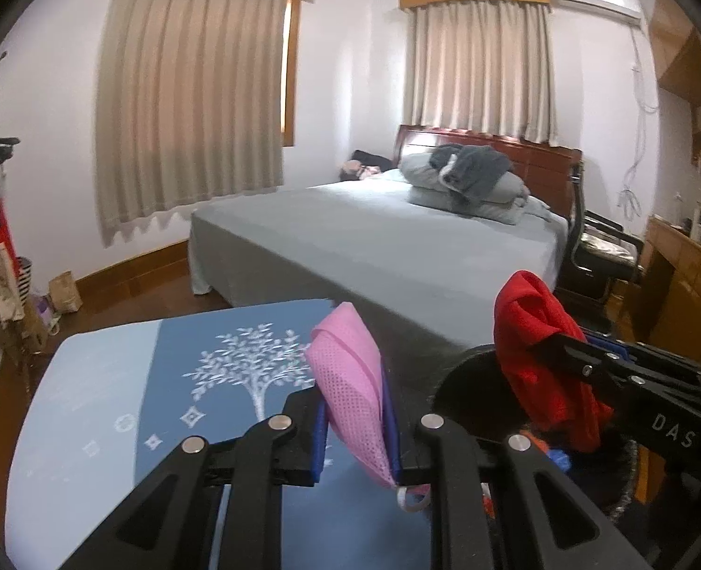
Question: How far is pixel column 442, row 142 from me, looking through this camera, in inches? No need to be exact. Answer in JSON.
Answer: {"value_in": 90}

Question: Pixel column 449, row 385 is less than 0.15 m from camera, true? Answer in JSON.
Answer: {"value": false}

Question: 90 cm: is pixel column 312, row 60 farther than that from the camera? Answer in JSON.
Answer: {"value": true}

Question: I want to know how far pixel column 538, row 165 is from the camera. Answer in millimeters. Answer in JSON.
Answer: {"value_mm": 1751}

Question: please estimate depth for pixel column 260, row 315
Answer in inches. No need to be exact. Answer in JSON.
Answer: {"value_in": 19}

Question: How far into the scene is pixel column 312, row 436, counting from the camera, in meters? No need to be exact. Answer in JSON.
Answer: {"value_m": 0.07}

